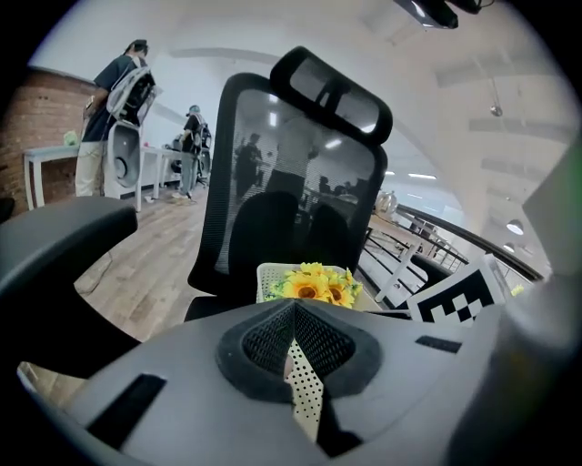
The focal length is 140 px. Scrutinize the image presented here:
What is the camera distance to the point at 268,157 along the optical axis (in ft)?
0.916

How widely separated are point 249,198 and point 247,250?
0.381 feet

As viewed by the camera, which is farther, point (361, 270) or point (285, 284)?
point (361, 270)

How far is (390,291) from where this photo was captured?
4.354ft

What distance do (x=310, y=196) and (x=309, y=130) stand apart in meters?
0.171

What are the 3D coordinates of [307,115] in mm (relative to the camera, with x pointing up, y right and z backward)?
(302, 36, -295)

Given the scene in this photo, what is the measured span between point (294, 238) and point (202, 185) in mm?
3763

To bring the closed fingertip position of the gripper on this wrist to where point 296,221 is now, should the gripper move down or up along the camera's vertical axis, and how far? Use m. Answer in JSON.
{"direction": "up", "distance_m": 0.077}

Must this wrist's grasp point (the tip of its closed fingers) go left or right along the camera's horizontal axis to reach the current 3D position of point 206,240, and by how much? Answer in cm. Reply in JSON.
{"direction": "left", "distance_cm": 19.0}

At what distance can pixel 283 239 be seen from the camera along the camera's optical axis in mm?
332

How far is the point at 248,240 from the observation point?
0.985 ft

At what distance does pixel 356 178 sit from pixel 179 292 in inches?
41.26

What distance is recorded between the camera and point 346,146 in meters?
0.347

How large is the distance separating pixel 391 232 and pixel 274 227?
2.878 feet

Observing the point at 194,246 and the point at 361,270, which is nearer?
the point at 194,246

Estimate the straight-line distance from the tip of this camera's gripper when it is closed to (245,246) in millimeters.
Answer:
224

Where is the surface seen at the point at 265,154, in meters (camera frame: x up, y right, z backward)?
(0.168, -0.060, -0.275)

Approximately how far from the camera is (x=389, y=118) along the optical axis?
0.925 ft

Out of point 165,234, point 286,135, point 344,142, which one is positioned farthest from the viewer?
point 165,234

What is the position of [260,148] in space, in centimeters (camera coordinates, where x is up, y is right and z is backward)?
(17.8, -7.1, -26.8)

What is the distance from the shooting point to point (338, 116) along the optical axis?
12.15 inches

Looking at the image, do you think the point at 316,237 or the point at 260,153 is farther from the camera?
the point at 316,237

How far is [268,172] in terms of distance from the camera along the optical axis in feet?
0.937

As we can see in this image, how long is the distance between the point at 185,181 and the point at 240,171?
251.2 centimetres

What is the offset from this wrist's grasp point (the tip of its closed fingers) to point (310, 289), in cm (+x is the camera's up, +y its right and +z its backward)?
(-6.7, 2.7, -16.1)

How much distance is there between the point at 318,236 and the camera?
365mm

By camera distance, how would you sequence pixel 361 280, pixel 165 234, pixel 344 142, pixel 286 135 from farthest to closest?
pixel 361 280, pixel 165 234, pixel 344 142, pixel 286 135
